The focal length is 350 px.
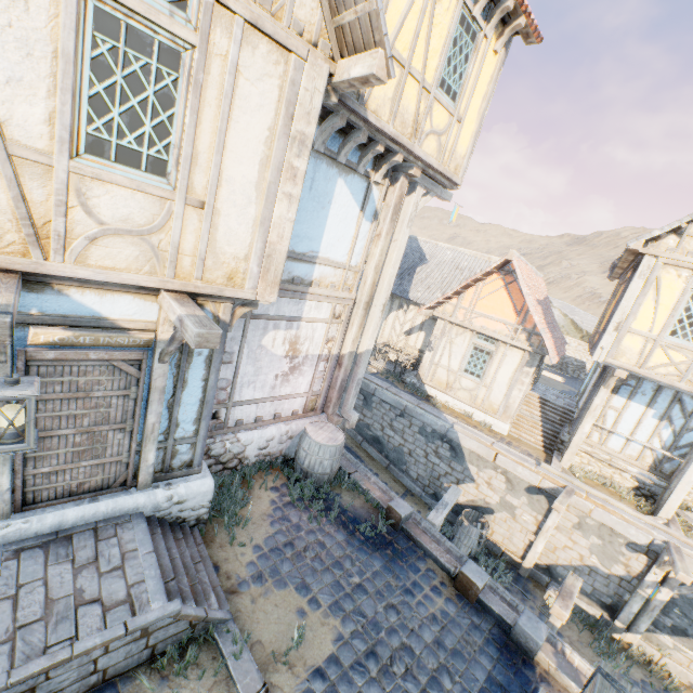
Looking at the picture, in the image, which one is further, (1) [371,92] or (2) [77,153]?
(1) [371,92]

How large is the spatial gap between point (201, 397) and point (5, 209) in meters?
3.00

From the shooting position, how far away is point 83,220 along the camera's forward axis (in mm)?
3383

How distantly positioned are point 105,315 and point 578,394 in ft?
58.9

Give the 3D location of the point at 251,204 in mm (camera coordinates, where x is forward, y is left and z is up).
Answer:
(4285, 1172, 1761)

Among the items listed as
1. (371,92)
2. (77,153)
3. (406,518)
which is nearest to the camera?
(77,153)

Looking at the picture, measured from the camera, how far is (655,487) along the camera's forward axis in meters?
11.0

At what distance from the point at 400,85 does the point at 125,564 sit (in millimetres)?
7926

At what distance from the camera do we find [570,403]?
48.6 ft

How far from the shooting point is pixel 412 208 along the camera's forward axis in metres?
7.66

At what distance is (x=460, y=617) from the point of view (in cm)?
562

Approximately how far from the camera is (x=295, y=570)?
5590 mm

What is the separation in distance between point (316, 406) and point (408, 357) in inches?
319

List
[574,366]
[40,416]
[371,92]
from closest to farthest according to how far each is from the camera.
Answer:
[40,416] < [371,92] < [574,366]

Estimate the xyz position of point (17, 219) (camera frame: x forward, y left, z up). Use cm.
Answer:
(311, 295, 114)

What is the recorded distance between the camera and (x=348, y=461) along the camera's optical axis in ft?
28.7

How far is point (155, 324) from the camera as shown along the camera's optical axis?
4309 mm

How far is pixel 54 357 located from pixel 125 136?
243cm

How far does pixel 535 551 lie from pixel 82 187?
14.0 meters

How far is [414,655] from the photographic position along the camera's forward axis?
488 cm

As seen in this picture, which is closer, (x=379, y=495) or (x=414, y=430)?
(x=379, y=495)

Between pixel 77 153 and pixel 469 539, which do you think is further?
pixel 469 539

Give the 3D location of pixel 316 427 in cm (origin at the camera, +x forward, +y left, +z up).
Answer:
(777, 67, -181)
